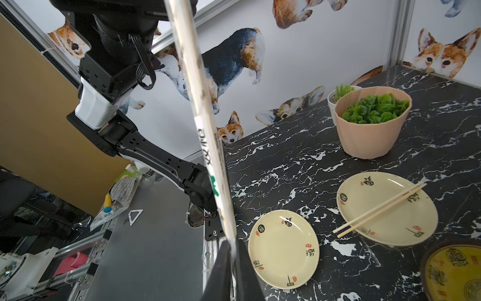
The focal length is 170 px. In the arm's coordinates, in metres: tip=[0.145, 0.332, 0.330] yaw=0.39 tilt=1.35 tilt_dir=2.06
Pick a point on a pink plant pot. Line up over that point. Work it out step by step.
Pink plant pot: at (372, 135)
Spot straight below the gripper: below the image
Gap right in the image ~ 0.227 m
Gap up in the image ~ 0.260 m
Image right, in the arm's axes = (cos(yaw), sin(yaw)) = (cos(0.39), sin(0.39)) = (0.925, 0.380)
Image up, in the arm's axes = (-sin(yaw), cos(yaw)) = (-0.380, 0.925)
Move = gap right * image right + gap up * image up = 0.227 * (0.925, 0.380) + 0.260 * (-0.380, 0.925) = (0.111, 0.327) m
Goal = tip + move = (0.145, 0.332) + (0.111, 0.327) = (0.256, 0.659) m
Length of the move = sqrt(0.111**2 + 0.327**2) = 0.345 m
Already lined up (within 0.02 m)? 0.345 >= 0.02, so no
